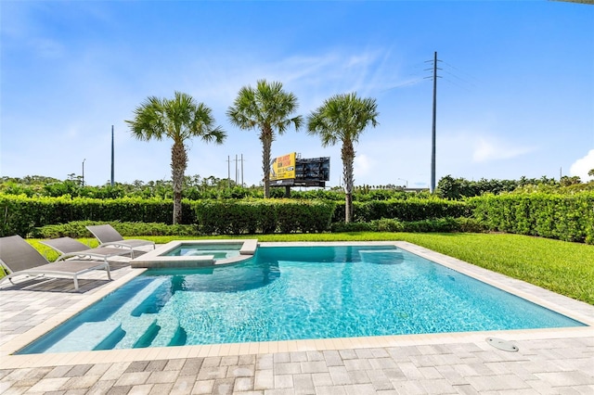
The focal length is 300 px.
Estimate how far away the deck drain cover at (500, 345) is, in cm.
360.7
